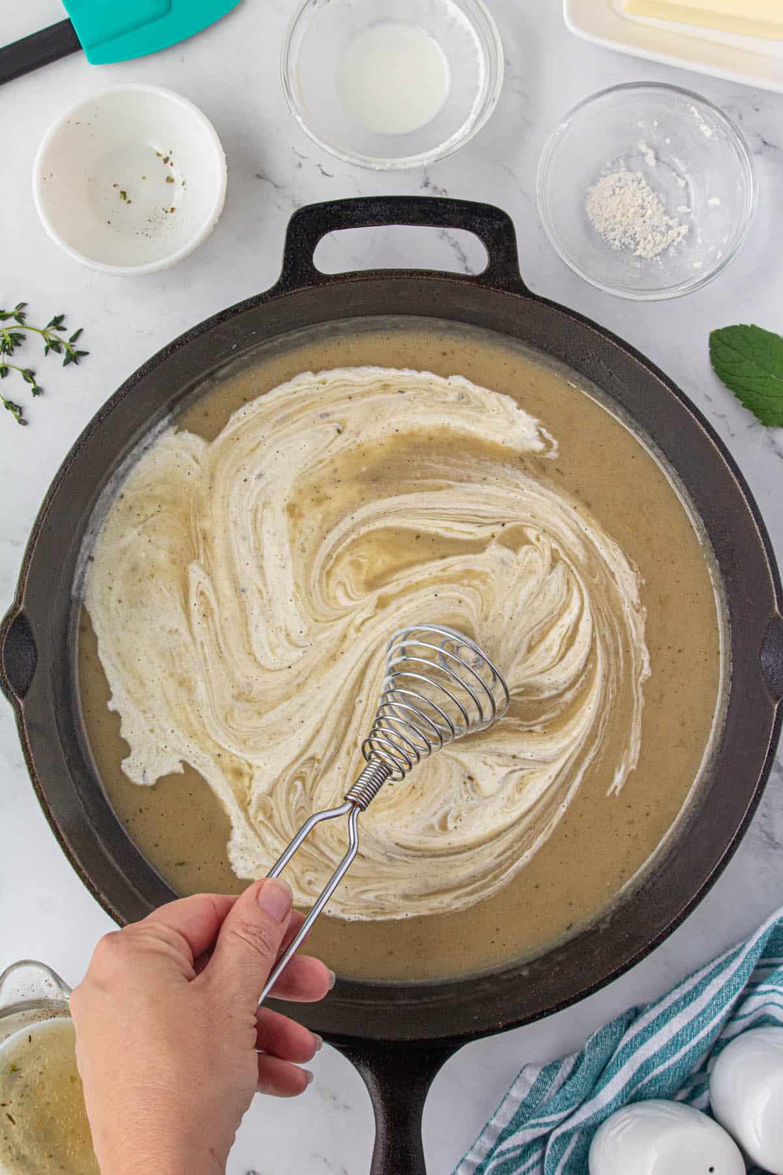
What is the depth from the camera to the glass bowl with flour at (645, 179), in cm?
83.0
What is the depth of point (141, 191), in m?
0.825
